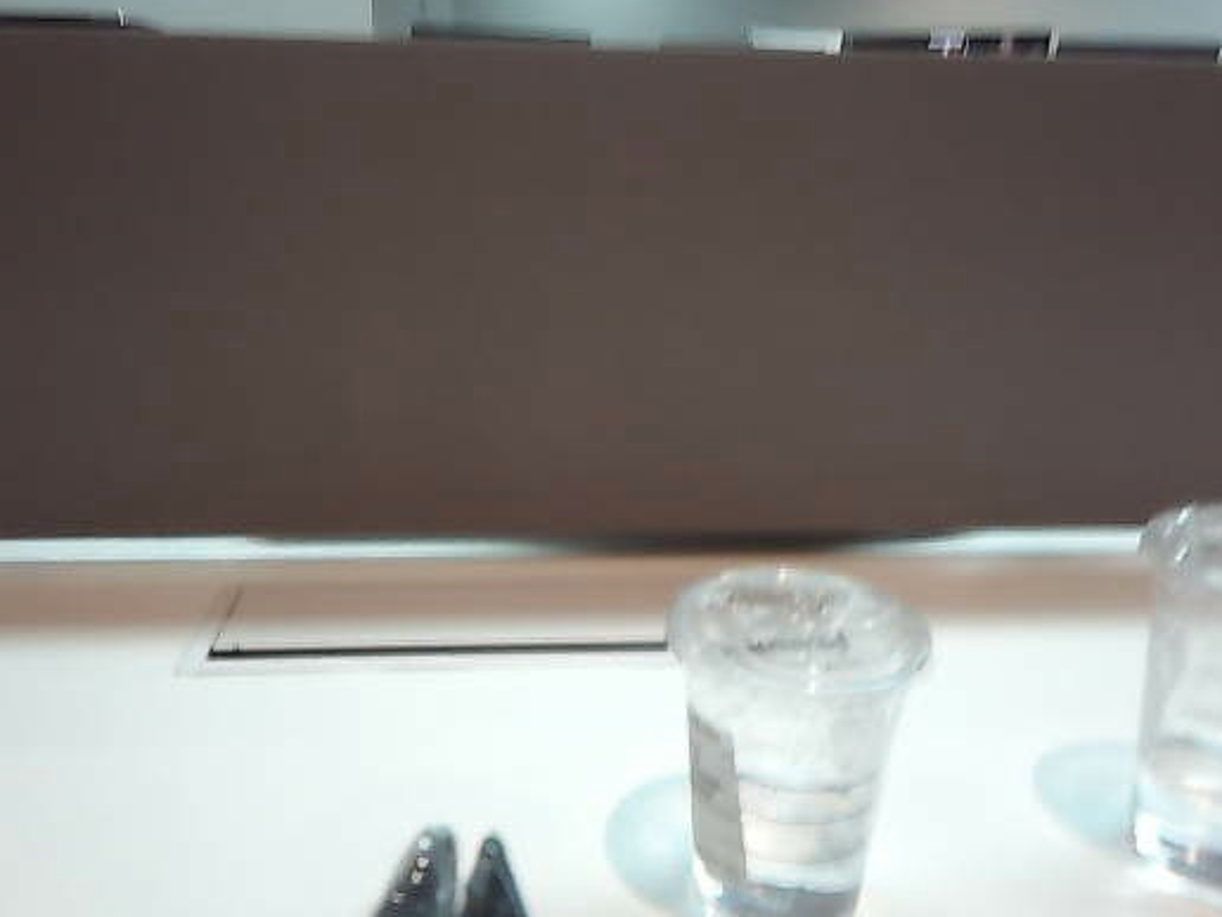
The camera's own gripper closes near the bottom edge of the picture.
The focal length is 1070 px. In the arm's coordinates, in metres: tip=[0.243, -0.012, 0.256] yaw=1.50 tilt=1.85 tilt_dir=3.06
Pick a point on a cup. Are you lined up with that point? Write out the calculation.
Cup: pixel (799, 752)
Where the gripper would land if it went straight down: below the picture
Offset right in the picture ≈ 0.090 m
Offset up in the picture ≈ 0.264 m
Picture right, in the arm's axes = (cos(yaw), sin(yaw)) = (cos(1.50), sin(1.50)) = (0.071, 0.997)
Picture up, in the arm's axes = (-sin(yaw), cos(yaw)) = (-0.997, 0.071)
Move = offset right × picture right + offset up × picture up = 0.090 × (0.071, 0.997) + 0.264 × (-0.997, 0.071) = (-0.257, 0.108) m
Target = tip + move = (0.243, -0.012) + (-0.257, 0.108) = (-0.014, 0.096) m
Length of the move = √((-0.257)² + 0.108²) = 0.279 m
Lined up (within 0.02 m)? 0.279 ≥ 0.02, so no
